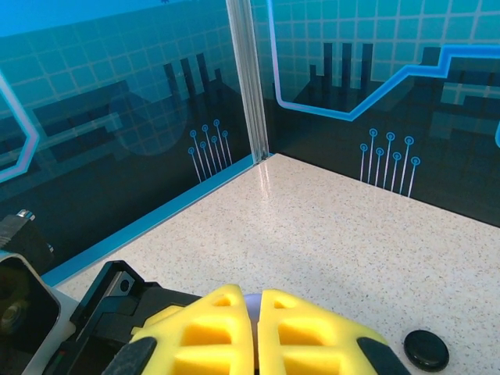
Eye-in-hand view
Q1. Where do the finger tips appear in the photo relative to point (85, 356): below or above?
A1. Above

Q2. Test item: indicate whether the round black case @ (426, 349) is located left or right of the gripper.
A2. Right

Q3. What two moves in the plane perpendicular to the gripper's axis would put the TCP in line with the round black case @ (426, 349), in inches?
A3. Right by 8 in and down by 10 in

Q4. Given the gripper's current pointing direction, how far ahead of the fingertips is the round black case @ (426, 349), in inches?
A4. Roughly 7 in

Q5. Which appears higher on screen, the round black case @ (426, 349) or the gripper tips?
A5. The gripper tips

